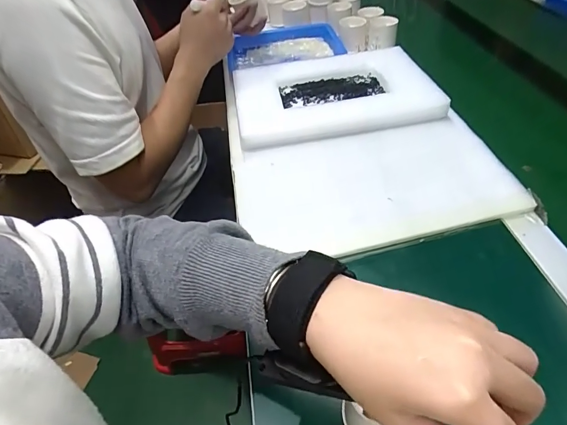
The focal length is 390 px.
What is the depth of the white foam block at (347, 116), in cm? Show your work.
Endpoints: (237, 119), (442, 90)
Physical size ≈ 33.1 cm
Apparent size = sqrt((442 - 237)^2 + (119 - 90)^2) = 207 px
Distance = focal length * physical size / apparent size = 390 * 33.1 / 207 = 62.4 cm
